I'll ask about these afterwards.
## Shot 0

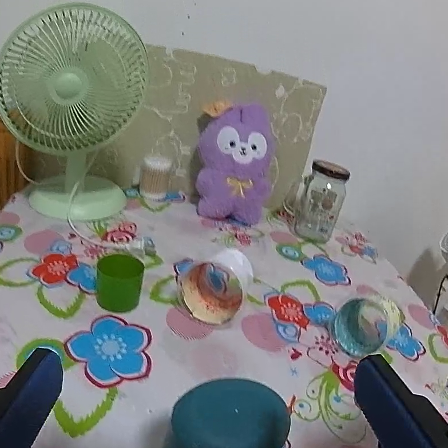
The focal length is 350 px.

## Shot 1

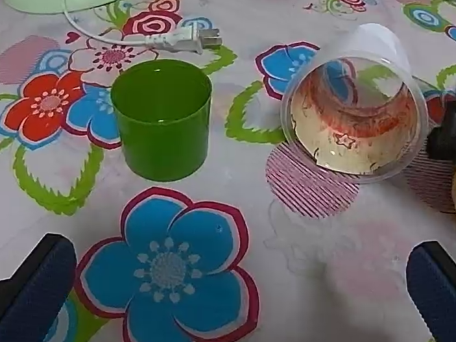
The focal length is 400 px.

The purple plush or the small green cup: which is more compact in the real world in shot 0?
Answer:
the small green cup
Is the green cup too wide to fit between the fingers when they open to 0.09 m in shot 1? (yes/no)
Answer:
no
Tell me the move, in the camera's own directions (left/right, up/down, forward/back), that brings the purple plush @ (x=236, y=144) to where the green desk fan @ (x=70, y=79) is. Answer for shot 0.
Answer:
0.224 m left, 0.028 m up, 0.219 m back
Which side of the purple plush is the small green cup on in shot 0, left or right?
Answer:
left
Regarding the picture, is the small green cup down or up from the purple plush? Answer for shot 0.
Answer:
down
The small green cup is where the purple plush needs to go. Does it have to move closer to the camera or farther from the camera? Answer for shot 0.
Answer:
closer
